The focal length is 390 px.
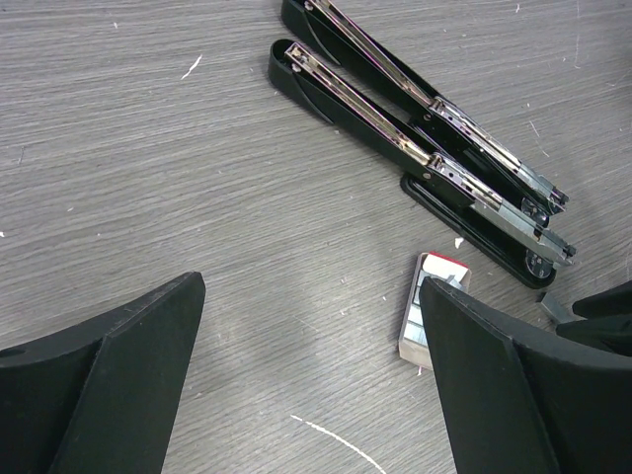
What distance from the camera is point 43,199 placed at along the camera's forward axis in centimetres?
22.6

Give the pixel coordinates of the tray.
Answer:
(415, 318)

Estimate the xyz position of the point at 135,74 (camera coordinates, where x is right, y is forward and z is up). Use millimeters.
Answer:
(-122, 258, 110)

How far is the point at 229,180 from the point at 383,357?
163 mm

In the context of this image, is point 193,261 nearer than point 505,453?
No

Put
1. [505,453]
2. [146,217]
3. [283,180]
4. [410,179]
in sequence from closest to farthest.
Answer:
[505,453]
[146,217]
[283,180]
[410,179]

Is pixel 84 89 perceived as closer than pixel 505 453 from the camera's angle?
No

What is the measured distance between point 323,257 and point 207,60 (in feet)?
0.54

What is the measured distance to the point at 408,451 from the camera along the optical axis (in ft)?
0.86

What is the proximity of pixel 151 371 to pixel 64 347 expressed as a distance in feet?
0.10

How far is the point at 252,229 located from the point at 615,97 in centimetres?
42.7

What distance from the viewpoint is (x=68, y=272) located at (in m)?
0.22

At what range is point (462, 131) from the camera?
29.9 cm

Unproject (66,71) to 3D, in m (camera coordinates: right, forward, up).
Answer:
(-0.160, 0.245, 0.107)

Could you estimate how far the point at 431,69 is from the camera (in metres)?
0.34

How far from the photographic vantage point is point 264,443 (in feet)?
0.77

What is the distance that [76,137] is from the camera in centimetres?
23.9

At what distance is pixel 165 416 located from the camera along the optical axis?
0.11 metres
